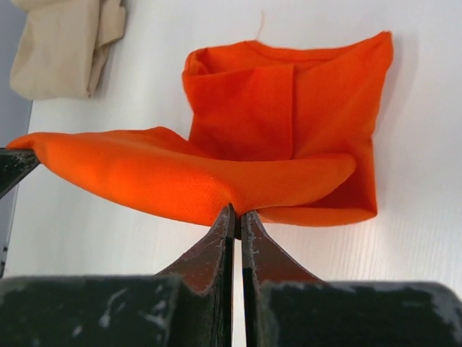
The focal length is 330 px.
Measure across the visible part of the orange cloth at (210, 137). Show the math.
Actual size ≈ 28.0 cm
Edge pixels: (33, 149), (374, 127)
Size in pixels = sqrt((374 - 33)^2 + (149 - 127)^2) = 342 px
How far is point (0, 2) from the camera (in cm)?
66.0
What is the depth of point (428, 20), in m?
0.297
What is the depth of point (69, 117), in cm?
56.9
